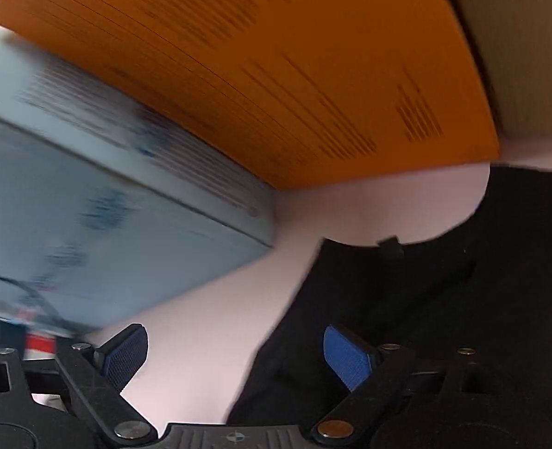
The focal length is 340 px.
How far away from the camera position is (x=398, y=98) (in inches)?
6.63

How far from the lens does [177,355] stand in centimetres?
34.1

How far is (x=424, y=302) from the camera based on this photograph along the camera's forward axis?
197 mm

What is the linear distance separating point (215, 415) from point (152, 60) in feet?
0.930

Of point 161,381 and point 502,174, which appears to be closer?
point 502,174

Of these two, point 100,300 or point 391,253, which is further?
point 100,300

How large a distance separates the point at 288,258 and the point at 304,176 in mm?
70

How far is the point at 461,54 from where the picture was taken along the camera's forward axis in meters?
0.130

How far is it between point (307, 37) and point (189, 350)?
11.92 inches

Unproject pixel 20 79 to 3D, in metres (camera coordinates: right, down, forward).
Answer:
(-0.148, -0.091, 0.152)

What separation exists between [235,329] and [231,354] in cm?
2.3

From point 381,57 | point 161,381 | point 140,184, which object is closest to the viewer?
point 381,57

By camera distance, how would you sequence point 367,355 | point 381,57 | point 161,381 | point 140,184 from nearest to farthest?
point 367,355 < point 381,57 < point 140,184 < point 161,381

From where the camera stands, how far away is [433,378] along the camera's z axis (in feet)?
0.261

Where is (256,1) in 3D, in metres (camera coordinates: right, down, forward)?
(-0.005, -0.096, 0.128)

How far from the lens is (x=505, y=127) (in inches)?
6.78

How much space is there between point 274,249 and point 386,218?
0.106 meters

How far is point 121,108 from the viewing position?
20.6 centimetres

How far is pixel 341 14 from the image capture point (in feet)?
0.418

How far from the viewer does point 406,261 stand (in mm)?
216

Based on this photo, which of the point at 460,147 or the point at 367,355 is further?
the point at 460,147

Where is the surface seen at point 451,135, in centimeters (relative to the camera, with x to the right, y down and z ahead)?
(10.6, -5.4, 18.5)

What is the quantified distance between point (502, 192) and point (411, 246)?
0.071 metres
